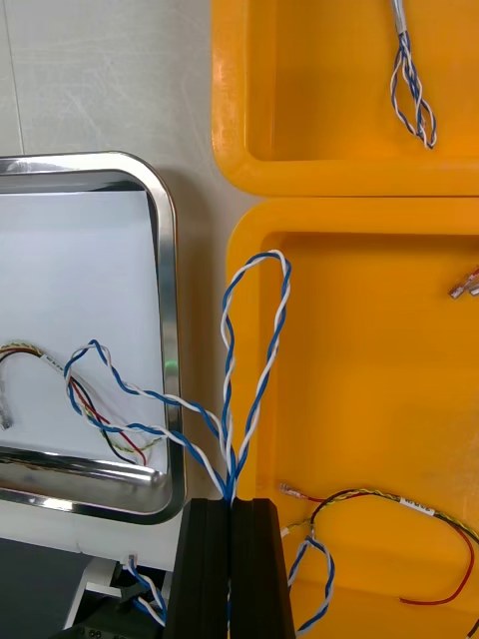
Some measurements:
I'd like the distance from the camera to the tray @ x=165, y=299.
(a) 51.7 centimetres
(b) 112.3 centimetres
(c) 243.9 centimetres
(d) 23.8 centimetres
d
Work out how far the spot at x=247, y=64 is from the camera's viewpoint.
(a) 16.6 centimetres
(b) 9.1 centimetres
a
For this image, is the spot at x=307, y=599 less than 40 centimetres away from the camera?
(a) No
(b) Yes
b
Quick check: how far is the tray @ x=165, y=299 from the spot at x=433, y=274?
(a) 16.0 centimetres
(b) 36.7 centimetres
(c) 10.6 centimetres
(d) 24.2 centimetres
a
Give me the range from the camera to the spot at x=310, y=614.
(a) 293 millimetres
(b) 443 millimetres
a
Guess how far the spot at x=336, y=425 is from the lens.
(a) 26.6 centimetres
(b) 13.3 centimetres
a
